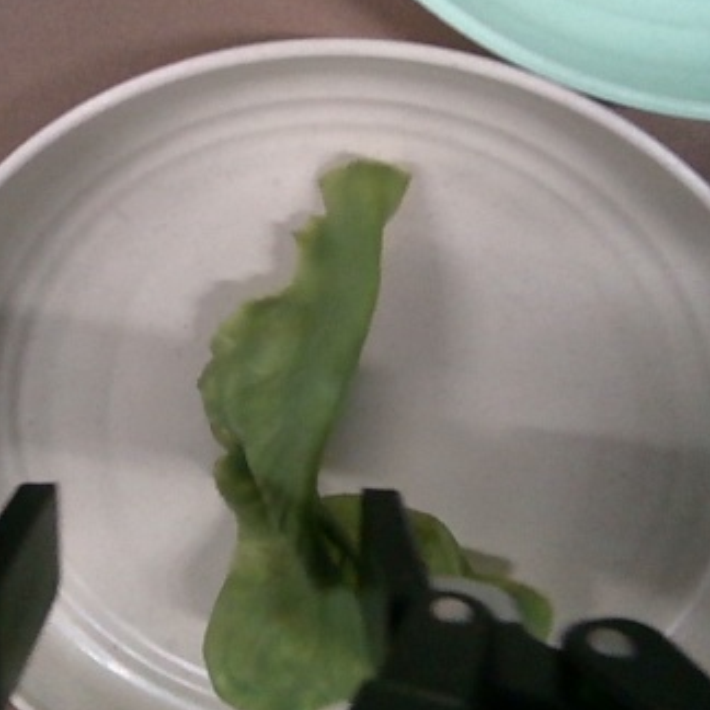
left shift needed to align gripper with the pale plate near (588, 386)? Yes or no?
No
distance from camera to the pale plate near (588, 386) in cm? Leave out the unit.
18.2
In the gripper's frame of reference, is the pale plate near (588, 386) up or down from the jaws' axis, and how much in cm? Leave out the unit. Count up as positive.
2.7
